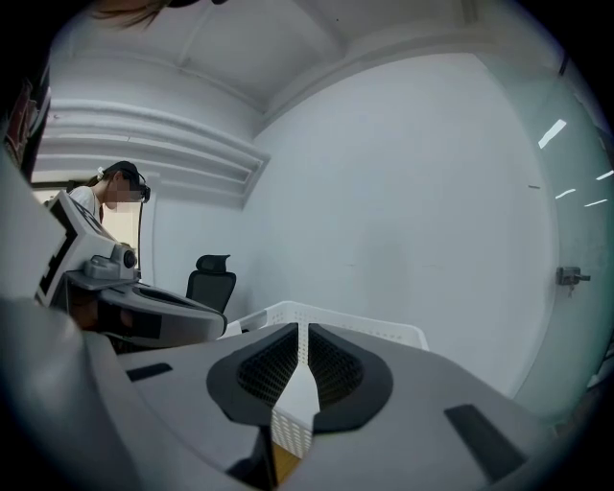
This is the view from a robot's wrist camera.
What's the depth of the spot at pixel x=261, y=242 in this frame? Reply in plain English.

I'd say 51.4 inches.

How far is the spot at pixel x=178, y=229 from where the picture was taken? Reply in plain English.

Around 41.8 inches.

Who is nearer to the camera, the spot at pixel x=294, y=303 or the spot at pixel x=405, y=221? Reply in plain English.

The spot at pixel x=294, y=303.

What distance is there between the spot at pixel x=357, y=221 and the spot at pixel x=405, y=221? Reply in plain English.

Looks like 9.9 inches.

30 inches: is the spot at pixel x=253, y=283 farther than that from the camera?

yep

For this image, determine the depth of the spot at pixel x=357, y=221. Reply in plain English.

The depth is 30.5 inches.

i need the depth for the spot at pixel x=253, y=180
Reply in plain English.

I'd say 54.3 inches.

